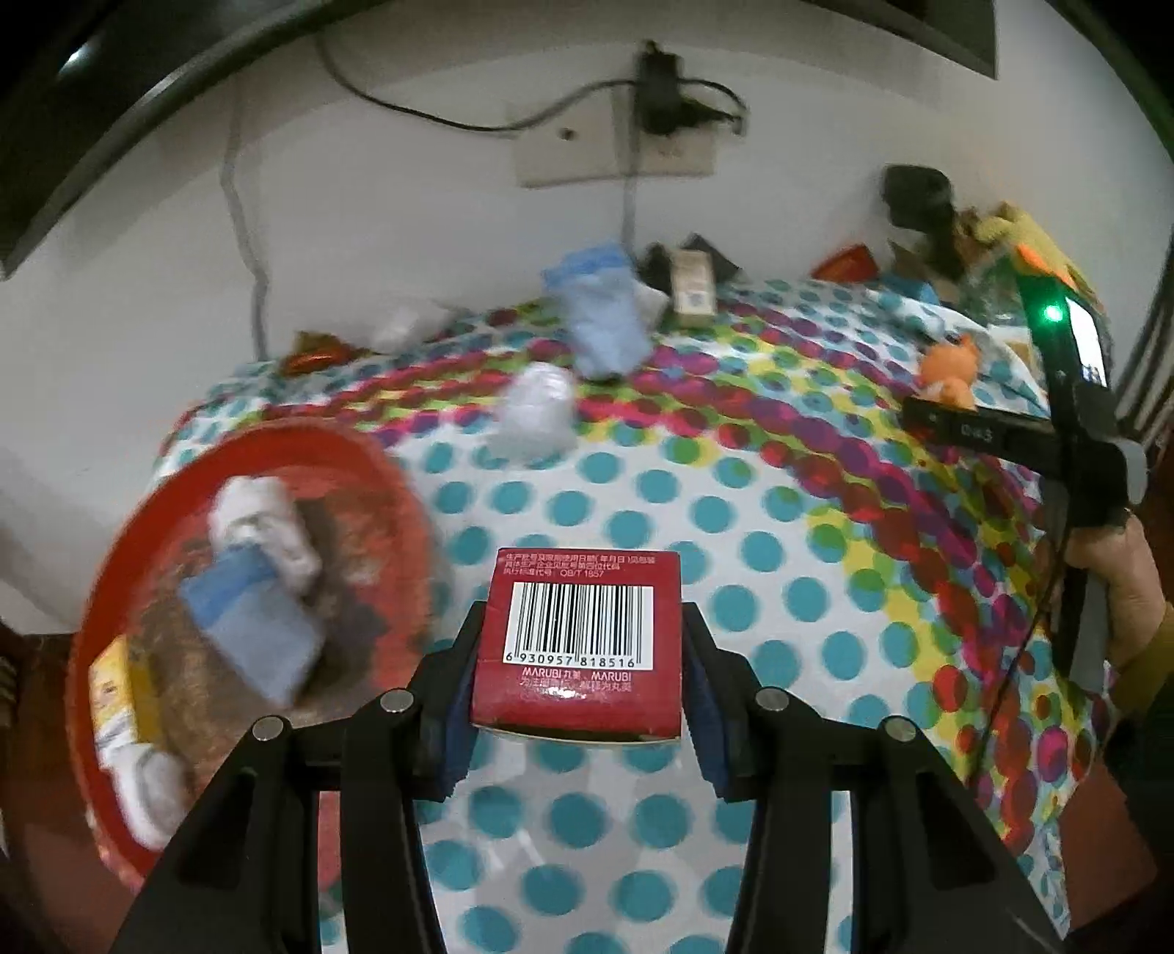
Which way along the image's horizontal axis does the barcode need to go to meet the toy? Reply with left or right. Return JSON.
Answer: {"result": "right"}
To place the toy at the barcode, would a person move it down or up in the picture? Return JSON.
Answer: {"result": "down"}
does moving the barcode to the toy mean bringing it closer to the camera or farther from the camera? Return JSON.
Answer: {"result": "farther"}
